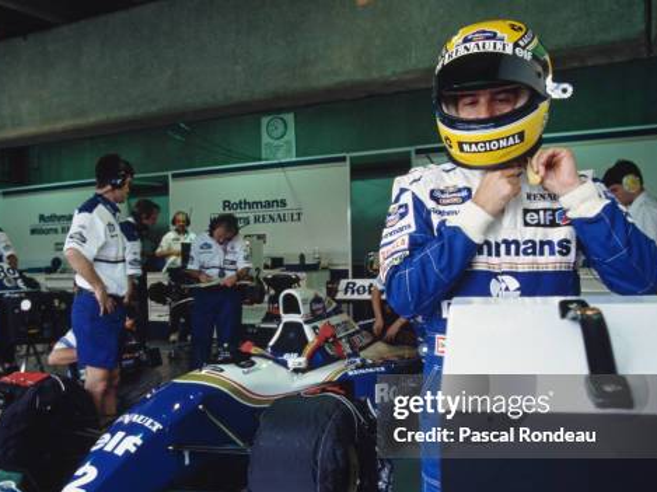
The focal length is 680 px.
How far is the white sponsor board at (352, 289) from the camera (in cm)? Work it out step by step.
Edge pixels: (337, 289), (370, 289)
Real size ≈ 31.6 cm
Size in the image = 370 - 337 = 33 px
Distance from the camera = focal length * real size / size in the image = 680 * 31.6 / 33 = 651.2 cm
